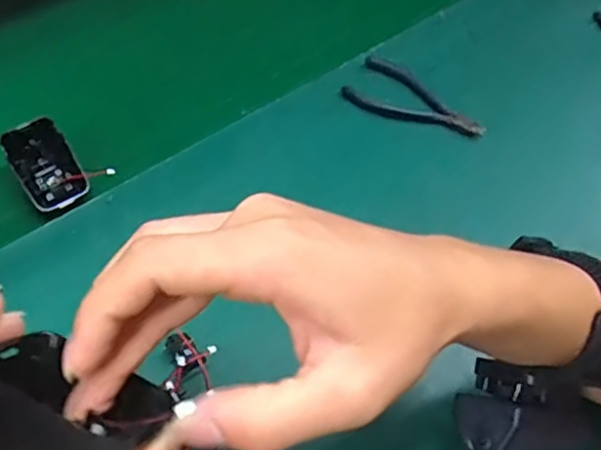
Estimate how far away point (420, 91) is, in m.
0.567
